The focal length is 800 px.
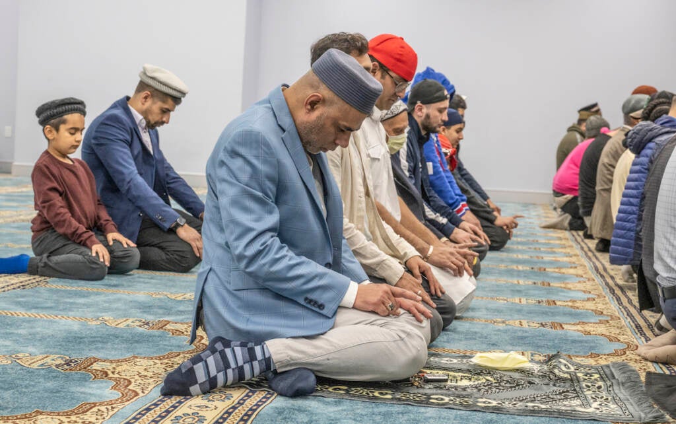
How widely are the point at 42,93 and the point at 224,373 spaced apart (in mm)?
9745

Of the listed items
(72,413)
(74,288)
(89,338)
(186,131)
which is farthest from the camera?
(186,131)

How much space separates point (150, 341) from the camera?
2682 millimetres

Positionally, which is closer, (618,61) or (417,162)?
(417,162)

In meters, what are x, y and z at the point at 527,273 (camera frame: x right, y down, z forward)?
(1.21, 0.39, 5.11)

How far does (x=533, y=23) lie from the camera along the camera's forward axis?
11.2 meters

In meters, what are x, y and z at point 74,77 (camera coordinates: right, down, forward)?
(-3.55, -1.81, 10.78)

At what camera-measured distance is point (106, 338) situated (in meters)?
2.67

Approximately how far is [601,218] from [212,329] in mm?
4845

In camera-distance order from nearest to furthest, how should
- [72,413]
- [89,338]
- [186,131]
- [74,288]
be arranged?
[72,413] < [89,338] < [74,288] < [186,131]

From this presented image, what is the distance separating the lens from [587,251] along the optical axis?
639cm

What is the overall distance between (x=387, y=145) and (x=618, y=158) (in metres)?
3.55

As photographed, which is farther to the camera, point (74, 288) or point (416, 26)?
point (416, 26)

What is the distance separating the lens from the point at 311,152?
2.17 m

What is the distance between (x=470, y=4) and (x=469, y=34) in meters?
0.42

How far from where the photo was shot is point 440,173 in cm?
479

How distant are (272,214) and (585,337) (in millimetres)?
1694

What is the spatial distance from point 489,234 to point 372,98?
168 inches

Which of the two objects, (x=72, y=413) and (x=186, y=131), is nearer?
(x=72, y=413)

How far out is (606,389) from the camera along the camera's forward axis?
7.47 ft

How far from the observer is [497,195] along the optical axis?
11500 mm

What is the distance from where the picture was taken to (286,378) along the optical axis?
6.76 ft

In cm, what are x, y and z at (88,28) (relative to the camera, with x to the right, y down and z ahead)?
(-332, -244, 1068)
